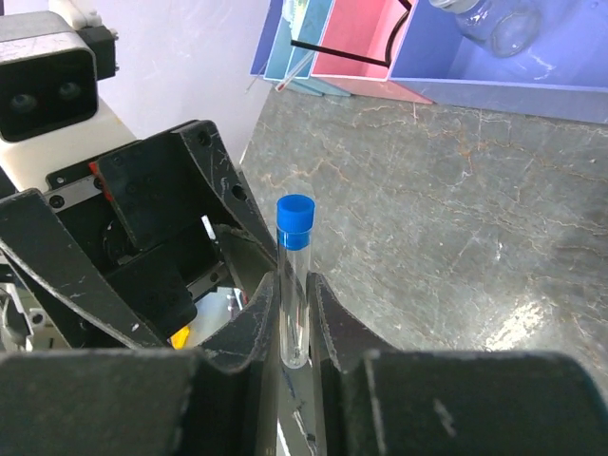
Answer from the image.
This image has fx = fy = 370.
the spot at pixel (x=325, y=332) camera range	0.087 meters
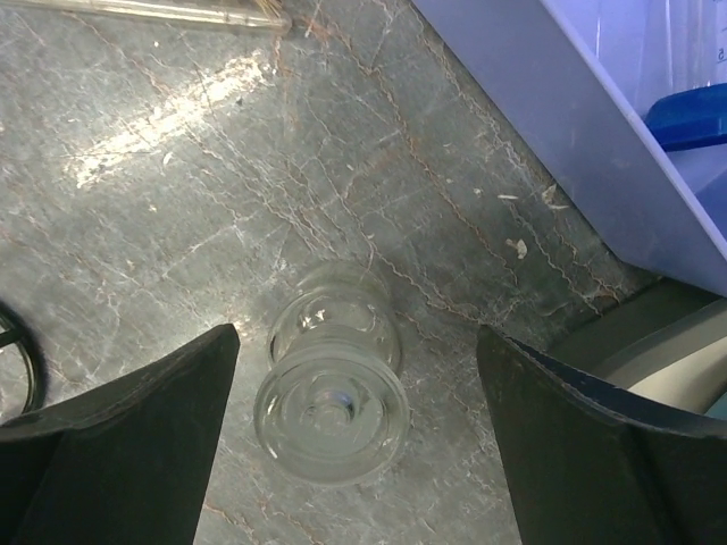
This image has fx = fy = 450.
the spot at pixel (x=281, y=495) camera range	0.216 meters
